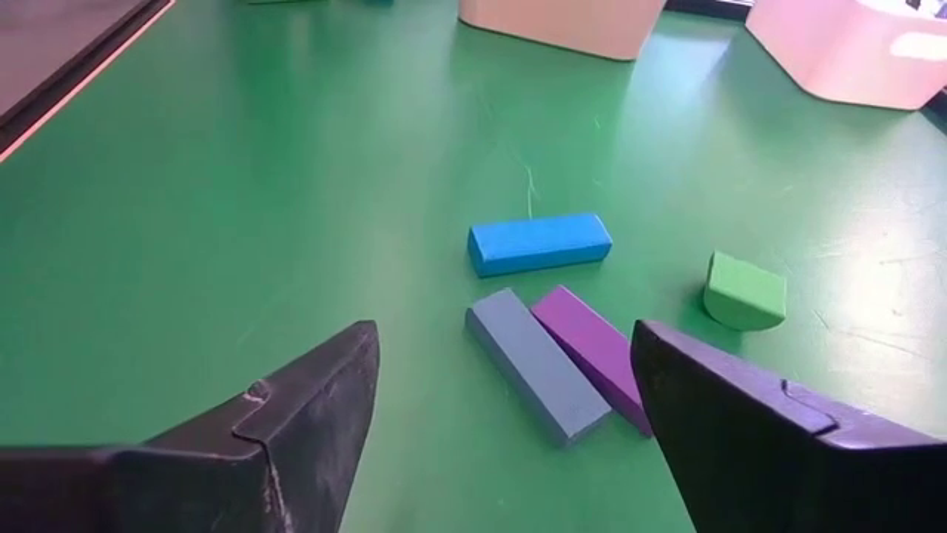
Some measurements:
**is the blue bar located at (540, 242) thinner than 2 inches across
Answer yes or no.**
yes

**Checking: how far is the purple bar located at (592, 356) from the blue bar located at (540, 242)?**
2.8 inches

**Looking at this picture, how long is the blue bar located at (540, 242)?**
3.0 inches

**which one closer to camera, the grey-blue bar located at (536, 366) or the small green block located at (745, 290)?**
the grey-blue bar

